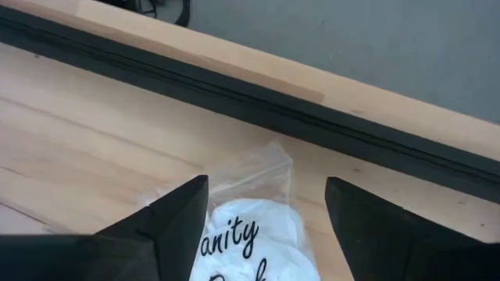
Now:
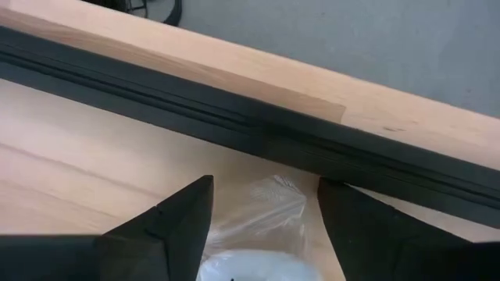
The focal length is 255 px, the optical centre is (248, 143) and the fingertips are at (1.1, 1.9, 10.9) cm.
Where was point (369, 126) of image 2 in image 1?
[343, 108]
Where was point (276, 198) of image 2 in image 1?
[268, 161]
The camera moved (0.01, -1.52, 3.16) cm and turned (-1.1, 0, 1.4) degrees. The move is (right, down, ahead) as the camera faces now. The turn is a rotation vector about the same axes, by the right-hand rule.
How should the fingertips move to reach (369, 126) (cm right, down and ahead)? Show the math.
In image 1: (343, 108)
Lens distortion: small
Without the rotation = (343, 108) rotated by (1.1, 0, -1.4) degrees = (342, 101)
Shift in x = 342 - 369 = -27 px
Pixels from centre = 342 - 248 = 94 px
Depth = (focal length * move right - pixels from centre * move ahead) / shift = (255 * 0.01 - 94 * 3.16) / (-27) = (2.55 - 297.04) / (-27) = -294.49 / (-27) = 10.9 cm
Right of the camera = (x - centre x) * depth / focal length = (369 - 248) * 10.9 / 255 = 5.2 cm
Down from the camera = (y - centre y) * depth / focal length = (126 - 143) * 10.9 / 255 = -0.7 cm
From the fingertips = (right, down, depth) - fingertips = (5.2, -0.7, 10.9) - (1.1, 1.9, 10.9) = (4.1, -2.6, 0.0) cm
Would closing now pinch that exact spot? no
